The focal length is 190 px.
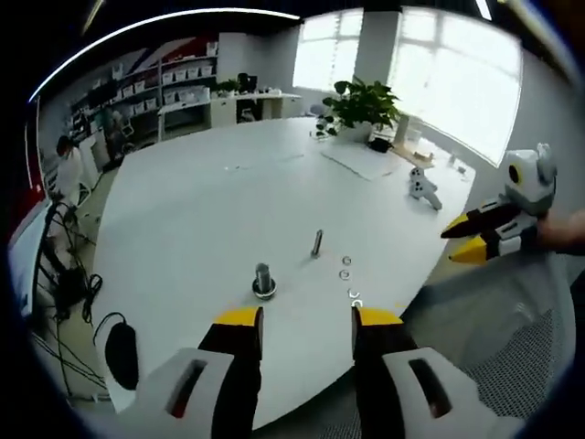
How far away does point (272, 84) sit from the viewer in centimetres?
399.3

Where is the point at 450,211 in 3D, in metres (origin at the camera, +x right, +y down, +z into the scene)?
(0.533, -0.037, 0.560)

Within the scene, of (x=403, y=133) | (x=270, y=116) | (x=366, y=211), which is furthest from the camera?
(x=270, y=116)

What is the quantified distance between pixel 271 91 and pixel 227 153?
3387mm

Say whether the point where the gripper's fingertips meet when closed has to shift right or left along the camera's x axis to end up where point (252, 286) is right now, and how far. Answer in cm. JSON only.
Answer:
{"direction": "left", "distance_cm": 7.6}

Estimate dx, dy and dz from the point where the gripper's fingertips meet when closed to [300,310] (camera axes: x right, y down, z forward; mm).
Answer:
(-4, 84, 148)

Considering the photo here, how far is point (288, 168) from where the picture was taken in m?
0.607

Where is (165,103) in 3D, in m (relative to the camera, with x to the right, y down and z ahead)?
(-3.506, -2.984, 3.238)

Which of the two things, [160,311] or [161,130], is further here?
[161,130]

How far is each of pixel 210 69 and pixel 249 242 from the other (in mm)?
5434

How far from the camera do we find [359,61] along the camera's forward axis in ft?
6.700

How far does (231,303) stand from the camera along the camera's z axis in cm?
26.4

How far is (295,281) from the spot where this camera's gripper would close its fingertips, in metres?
0.193

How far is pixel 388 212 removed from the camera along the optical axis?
493 millimetres

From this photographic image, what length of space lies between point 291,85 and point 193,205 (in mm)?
4399

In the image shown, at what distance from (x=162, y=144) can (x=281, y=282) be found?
97.3cm

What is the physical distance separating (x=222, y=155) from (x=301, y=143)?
35.6 centimetres

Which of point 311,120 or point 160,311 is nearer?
point 160,311

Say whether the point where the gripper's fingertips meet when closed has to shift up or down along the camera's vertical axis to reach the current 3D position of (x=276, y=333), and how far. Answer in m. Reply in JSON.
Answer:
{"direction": "down", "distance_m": 0.108}

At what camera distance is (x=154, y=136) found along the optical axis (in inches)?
123.84

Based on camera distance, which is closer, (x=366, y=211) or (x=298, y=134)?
(x=366, y=211)

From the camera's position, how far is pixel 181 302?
245 millimetres

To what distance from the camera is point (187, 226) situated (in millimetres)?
368

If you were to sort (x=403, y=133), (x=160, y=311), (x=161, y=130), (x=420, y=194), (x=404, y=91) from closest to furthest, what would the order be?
(x=160, y=311)
(x=420, y=194)
(x=403, y=133)
(x=404, y=91)
(x=161, y=130)

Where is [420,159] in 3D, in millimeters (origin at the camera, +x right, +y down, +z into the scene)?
(690, -369, 953)

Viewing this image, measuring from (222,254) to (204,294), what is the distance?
8.6cm

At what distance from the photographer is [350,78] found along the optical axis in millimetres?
2508
